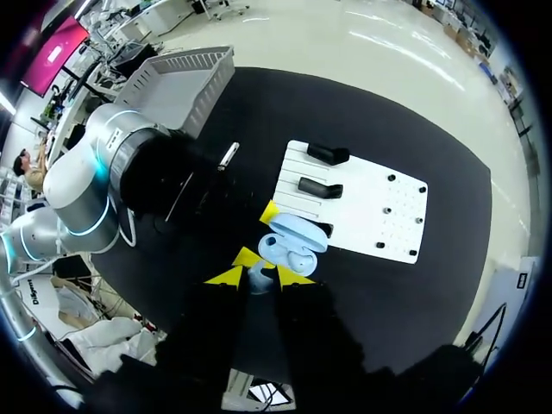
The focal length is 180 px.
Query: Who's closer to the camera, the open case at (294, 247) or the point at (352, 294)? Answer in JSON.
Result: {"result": "open case at (294, 247)"}
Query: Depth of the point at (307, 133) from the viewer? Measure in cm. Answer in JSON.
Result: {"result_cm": 31.3}
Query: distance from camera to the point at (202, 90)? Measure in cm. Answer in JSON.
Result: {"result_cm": 27.7}
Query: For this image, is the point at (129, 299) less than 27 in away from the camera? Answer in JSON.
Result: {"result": true}
